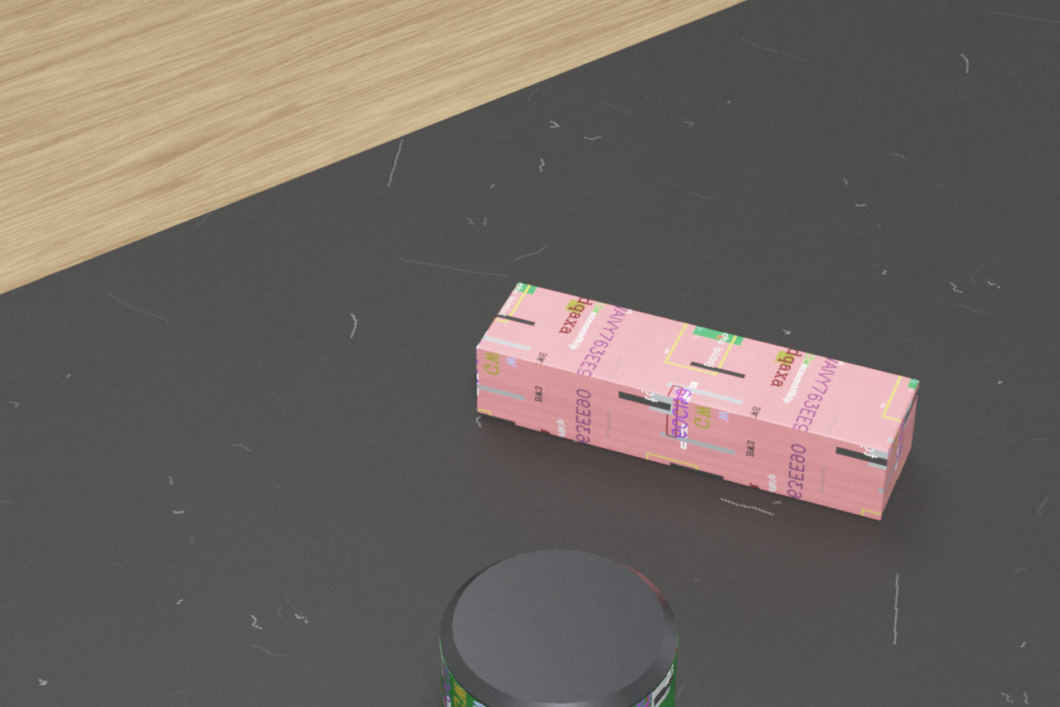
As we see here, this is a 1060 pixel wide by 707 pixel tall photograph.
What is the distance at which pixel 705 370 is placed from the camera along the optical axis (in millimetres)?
998

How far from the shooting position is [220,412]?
1035mm

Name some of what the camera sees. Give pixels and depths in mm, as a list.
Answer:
- box (697, 399): 984 mm

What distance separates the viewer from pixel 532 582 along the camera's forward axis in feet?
2.645

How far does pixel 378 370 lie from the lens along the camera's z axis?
1055 mm

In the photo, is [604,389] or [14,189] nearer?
[604,389]

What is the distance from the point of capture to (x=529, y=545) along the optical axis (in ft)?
3.202

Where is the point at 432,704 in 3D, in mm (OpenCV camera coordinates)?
(-35, 125, 914)

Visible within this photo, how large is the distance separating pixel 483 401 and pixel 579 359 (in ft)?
0.157

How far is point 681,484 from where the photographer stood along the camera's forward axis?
1002 mm

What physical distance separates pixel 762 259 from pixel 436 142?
0.169 metres

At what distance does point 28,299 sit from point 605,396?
0.864 feet

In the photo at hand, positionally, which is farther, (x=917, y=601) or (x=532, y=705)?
(x=917, y=601)

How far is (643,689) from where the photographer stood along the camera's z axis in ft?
2.543

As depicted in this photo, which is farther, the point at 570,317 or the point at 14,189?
the point at 14,189

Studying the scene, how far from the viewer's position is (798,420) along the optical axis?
0.975 metres

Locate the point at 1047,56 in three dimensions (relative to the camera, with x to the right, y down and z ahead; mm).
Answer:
(249, -143, 1232)

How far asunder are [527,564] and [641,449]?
204 millimetres
